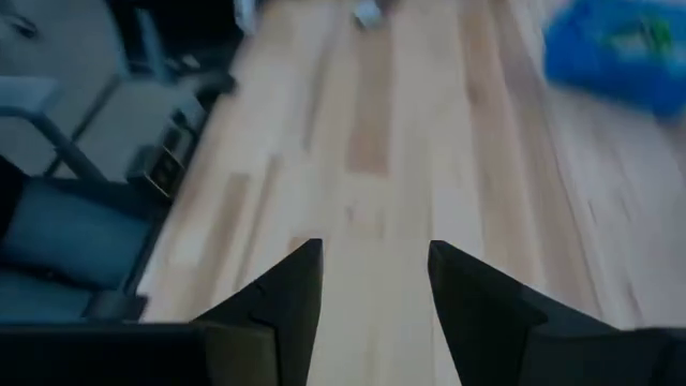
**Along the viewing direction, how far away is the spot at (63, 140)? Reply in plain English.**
Maybe 0.528 m.

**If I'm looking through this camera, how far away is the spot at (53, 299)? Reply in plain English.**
0.551 m, roughly.

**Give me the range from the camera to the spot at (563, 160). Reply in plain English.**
The depth is 0.338 m.

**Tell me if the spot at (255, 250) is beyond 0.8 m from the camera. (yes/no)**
no

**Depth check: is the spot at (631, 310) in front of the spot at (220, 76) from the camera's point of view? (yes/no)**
yes

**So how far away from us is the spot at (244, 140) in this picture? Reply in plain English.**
The depth is 0.419 m.

